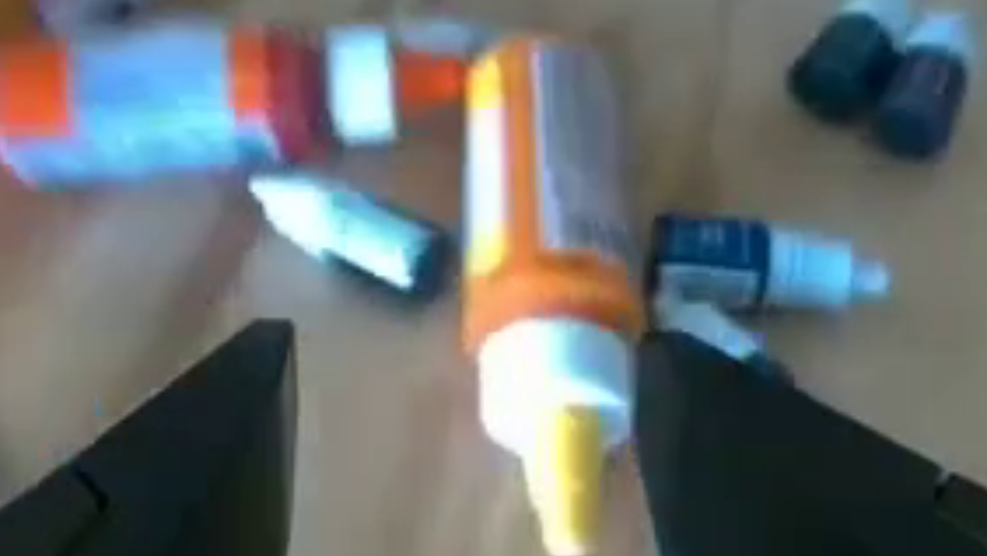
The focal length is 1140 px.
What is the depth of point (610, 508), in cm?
22.0
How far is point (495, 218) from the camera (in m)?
0.232
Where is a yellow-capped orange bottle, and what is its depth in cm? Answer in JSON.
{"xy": [551, 312], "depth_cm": 21.4}
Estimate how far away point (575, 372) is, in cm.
20.5
